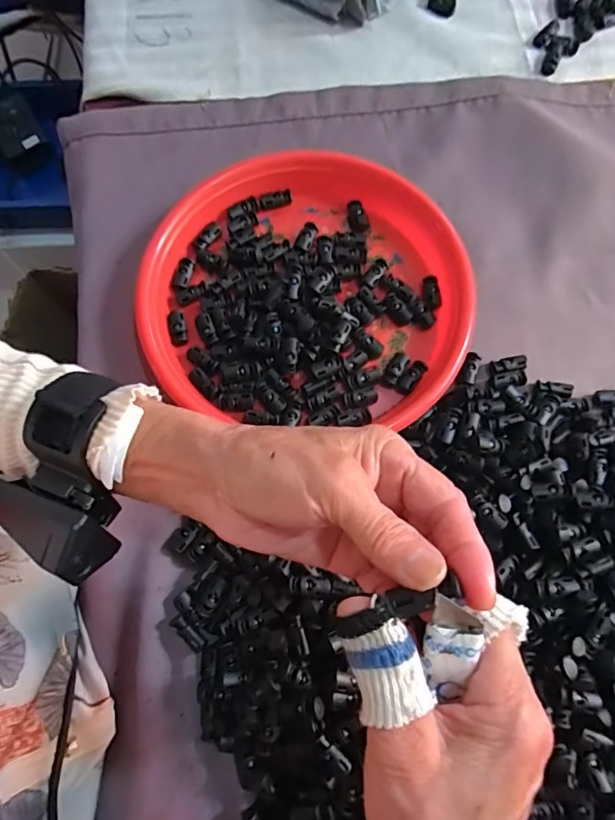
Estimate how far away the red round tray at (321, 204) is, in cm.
39.3
